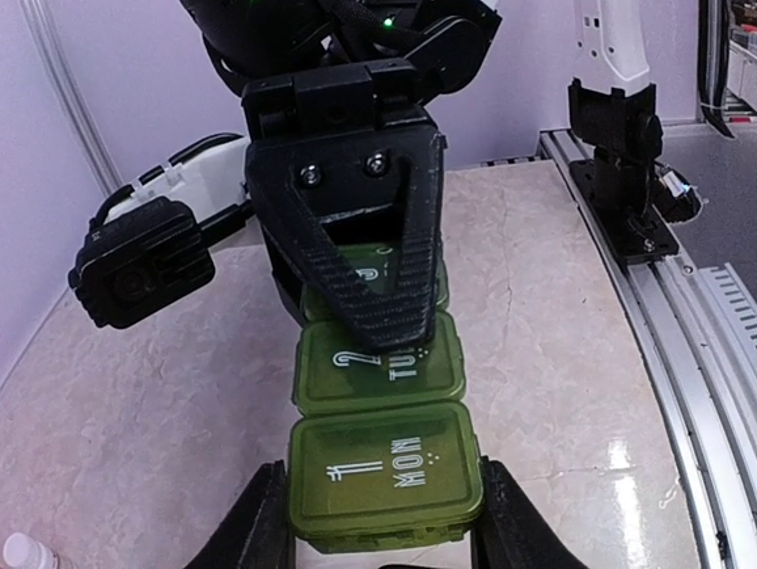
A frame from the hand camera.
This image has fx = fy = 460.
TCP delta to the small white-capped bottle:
9.9 in to the left, 7.7 in down, 1.6 in forward
